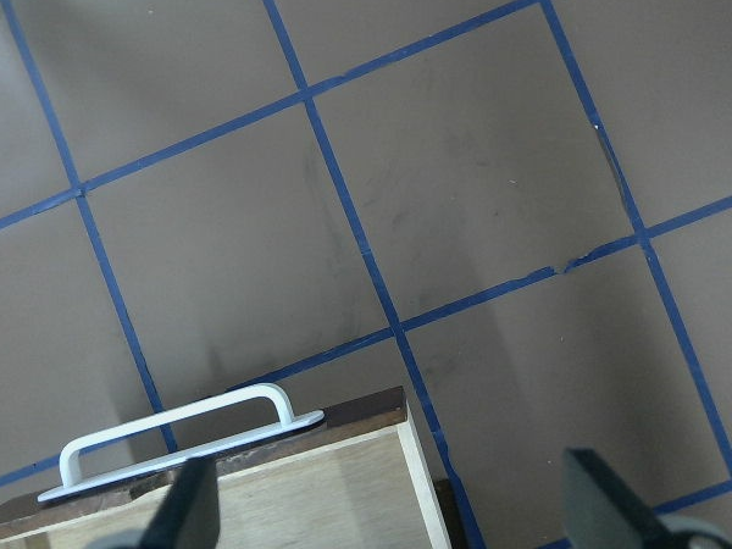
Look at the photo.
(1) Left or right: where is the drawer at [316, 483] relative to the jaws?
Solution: Left for the drawer at [316, 483].
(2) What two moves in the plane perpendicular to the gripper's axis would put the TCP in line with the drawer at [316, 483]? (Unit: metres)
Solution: It's 0.033 m left and 0.131 m down.
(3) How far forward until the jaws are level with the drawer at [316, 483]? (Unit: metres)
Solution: 0.243 m.
